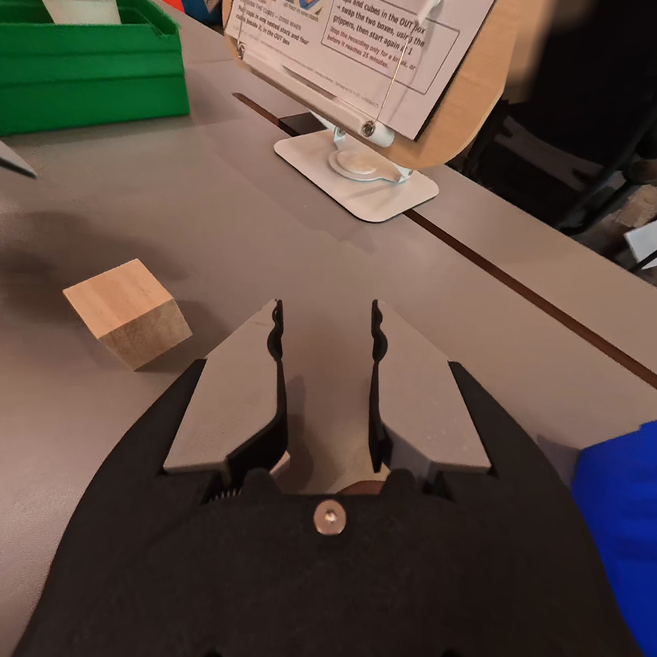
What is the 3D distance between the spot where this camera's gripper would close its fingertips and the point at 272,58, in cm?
30.7

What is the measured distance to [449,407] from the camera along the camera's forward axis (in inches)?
3.00

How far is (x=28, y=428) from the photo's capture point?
18.3 cm

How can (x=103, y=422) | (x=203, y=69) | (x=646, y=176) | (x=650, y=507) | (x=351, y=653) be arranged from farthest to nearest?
(x=646, y=176) → (x=203, y=69) → (x=103, y=422) → (x=650, y=507) → (x=351, y=653)

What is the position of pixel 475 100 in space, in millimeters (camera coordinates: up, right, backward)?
(173, 111, -209)

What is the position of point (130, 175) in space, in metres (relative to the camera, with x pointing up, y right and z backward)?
(0.190, -0.246, -0.343)

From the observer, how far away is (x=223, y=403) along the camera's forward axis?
0.08 m

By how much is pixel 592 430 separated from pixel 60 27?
679mm

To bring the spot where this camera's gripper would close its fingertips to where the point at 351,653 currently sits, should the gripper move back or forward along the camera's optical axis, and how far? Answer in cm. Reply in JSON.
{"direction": "back", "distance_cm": 11.6}

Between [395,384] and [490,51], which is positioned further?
[490,51]

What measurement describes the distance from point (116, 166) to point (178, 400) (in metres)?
0.42

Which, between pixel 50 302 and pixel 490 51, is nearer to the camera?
pixel 490 51

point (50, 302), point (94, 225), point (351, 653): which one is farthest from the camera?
point (94, 225)

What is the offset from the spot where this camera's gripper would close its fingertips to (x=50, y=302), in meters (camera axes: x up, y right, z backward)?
(0.008, -0.237, -0.083)

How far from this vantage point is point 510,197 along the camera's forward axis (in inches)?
43.99

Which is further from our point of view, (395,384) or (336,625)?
(395,384)

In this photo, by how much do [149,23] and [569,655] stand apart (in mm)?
716

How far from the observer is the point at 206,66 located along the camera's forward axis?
0.57 m

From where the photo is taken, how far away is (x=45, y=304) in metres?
0.23

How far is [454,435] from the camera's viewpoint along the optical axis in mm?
69

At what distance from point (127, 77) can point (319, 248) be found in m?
0.36

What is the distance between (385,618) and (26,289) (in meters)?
0.34

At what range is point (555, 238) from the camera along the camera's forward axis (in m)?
0.39

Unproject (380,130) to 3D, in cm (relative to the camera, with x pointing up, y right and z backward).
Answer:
(17.4, 4.6, -24.3)

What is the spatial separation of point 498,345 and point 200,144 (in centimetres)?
47.3

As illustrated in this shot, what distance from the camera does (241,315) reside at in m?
0.26

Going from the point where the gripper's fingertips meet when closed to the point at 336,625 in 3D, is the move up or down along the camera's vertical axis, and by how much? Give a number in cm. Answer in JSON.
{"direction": "down", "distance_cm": 5.6}
